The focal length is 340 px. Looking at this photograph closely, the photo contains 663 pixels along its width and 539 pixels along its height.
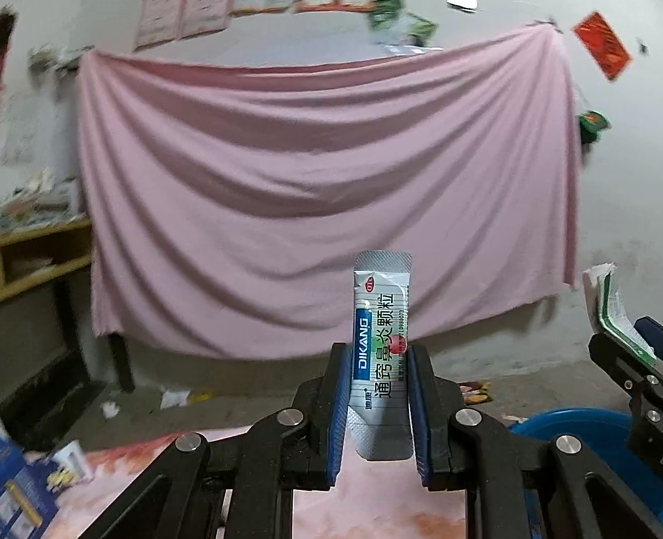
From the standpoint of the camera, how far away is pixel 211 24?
0.92 m

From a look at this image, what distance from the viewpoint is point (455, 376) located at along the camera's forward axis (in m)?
1.22

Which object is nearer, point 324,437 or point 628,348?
point 324,437

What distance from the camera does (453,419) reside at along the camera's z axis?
72 millimetres

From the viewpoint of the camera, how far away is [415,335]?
3.580 feet

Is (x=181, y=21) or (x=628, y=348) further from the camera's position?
(x=181, y=21)

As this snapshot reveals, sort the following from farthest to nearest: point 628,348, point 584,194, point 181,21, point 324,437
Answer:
point 584,194, point 181,21, point 628,348, point 324,437

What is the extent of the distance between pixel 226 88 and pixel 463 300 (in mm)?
1052

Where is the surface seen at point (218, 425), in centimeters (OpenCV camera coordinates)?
(-40.0, 52.8, 101.8)

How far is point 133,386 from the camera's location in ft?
3.84

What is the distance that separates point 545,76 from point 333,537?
1431 mm

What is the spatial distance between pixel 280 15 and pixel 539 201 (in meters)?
1.15

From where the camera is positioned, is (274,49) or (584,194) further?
(584,194)

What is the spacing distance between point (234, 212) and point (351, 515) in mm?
937

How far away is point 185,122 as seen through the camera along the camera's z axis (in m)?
0.95

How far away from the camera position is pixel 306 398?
0.289 ft

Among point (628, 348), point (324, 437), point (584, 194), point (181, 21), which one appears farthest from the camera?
point (584, 194)

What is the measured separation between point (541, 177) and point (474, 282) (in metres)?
0.46

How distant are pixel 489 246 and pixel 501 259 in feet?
0.22

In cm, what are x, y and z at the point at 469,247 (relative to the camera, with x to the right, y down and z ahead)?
(45.1, -7.4, 103.5)

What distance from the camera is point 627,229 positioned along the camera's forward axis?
1.10 meters

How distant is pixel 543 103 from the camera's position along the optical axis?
941 millimetres

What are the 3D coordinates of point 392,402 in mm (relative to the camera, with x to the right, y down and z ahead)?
(20, 45, 106)
